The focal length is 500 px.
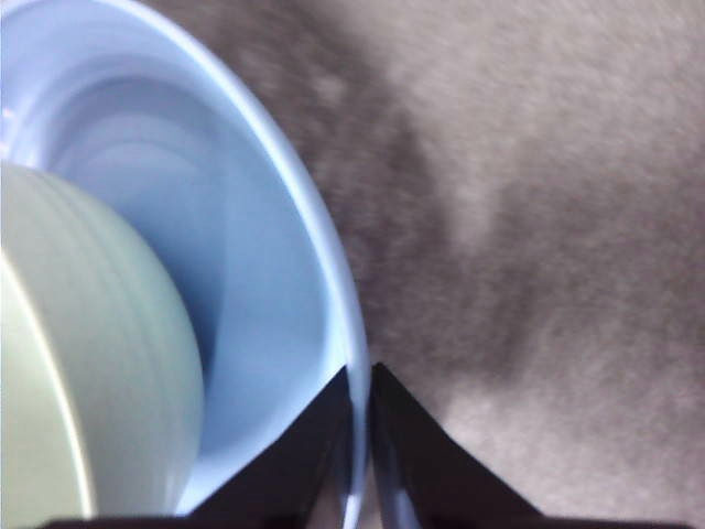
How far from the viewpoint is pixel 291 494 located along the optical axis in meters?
0.07

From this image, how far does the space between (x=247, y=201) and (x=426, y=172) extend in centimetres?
5.1

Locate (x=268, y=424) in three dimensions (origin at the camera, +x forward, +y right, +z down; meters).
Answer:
(0.151, -0.028, 0.049)

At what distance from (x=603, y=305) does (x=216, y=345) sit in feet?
0.36

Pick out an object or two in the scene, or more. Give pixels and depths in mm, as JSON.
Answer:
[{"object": "green bowl", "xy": [77, 365], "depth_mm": 101}, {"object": "blue plate", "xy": [266, 285], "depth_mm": 145}]

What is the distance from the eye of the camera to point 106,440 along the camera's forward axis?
0.10 metres

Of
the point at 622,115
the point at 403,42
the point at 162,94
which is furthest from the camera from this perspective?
the point at 162,94

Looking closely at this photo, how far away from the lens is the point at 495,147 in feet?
0.38

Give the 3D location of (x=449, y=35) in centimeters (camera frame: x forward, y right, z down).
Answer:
(11.8, 2.1, -5.4)

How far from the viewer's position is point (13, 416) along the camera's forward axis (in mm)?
170

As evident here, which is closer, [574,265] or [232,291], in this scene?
[574,265]

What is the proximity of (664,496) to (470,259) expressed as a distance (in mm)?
67

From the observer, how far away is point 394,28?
4.90 inches

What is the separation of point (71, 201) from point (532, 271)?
115 millimetres

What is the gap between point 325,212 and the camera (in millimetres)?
131

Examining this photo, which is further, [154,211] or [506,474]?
[154,211]

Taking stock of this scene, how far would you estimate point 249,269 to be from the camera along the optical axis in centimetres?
14.6

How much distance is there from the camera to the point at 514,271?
119mm
